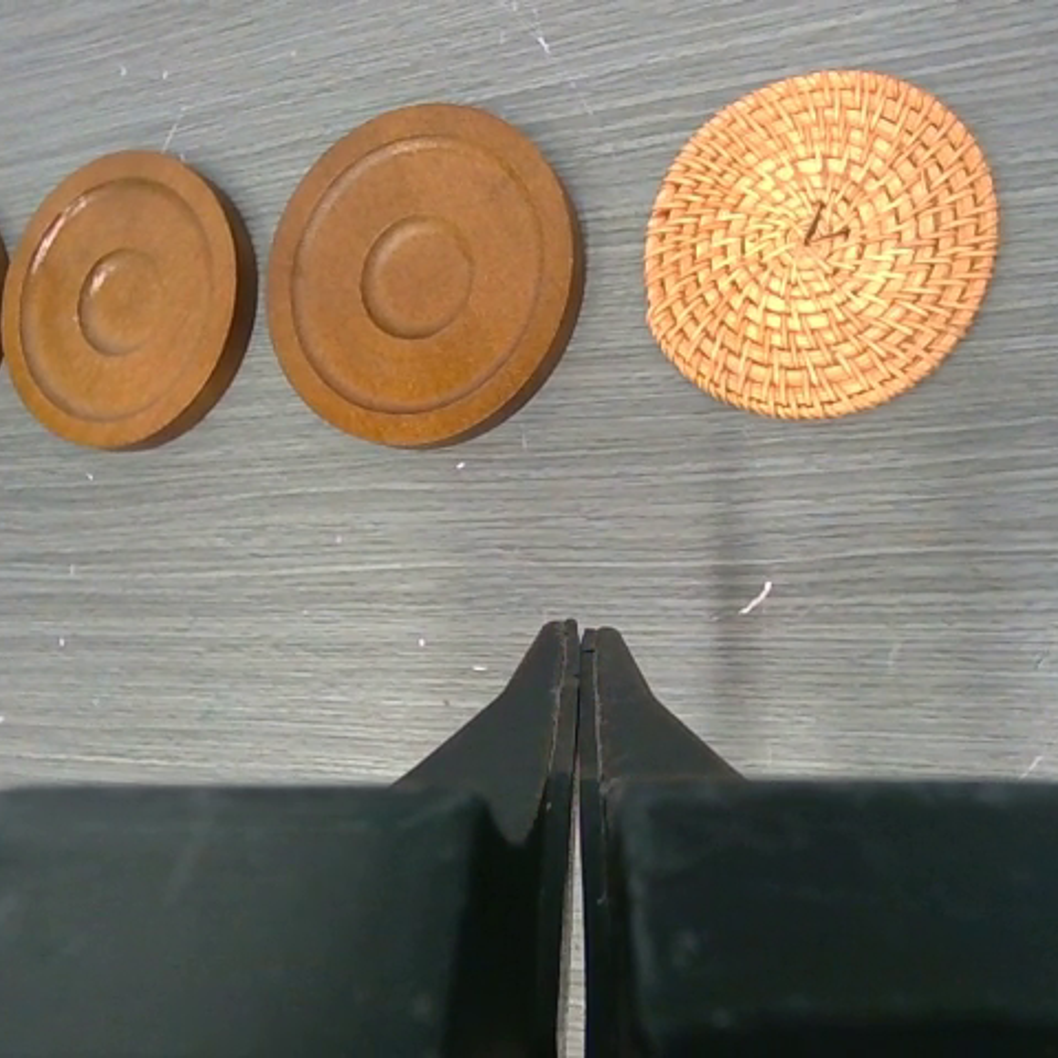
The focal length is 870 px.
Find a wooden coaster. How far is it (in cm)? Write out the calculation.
Position in the image: (424, 287)
Edges: (406, 446), (444, 107)
Span in pixels = √((444 − 406)² + (446 − 107)²) = 341 px
Physical span ≈ 10.8 cm
Depth = focal length × physical span / span in pixels = 870 × 10.8 / 341 = 27.6 cm
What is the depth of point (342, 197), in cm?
28.3
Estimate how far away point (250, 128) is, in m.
0.310
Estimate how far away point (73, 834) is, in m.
0.034
